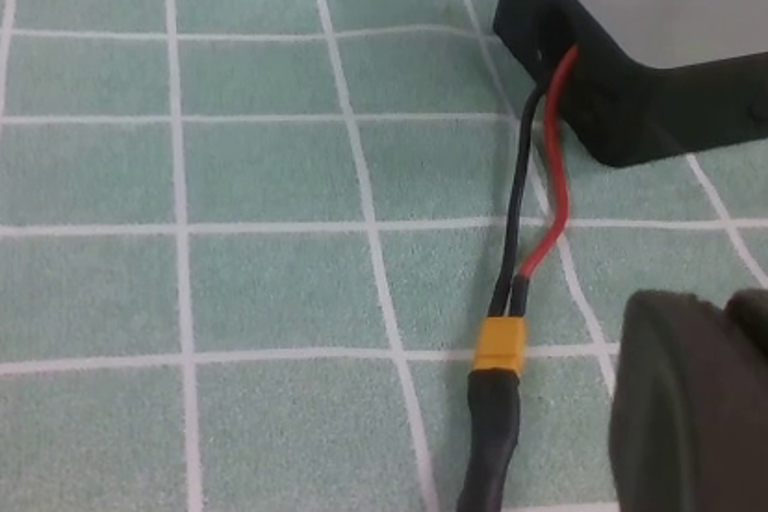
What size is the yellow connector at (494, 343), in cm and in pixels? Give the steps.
True size ≈ 1.1 cm
Edge pixels: (478, 341), (524, 347)
Size in the image = √((524 - 478)² + (347 - 341)²) = 46 px
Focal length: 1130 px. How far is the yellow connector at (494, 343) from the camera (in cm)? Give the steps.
Distance = focal length · true size / size in the image = 1130 · 1.1 / 46 = 27.0 cm
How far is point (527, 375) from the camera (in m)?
0.27
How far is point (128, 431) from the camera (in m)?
0.25
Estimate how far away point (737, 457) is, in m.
0.08
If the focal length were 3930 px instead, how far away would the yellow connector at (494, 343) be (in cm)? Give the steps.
Distance = focal length · true size / size in the image = 3930 · 1.1 / 46 = 94.0 cm
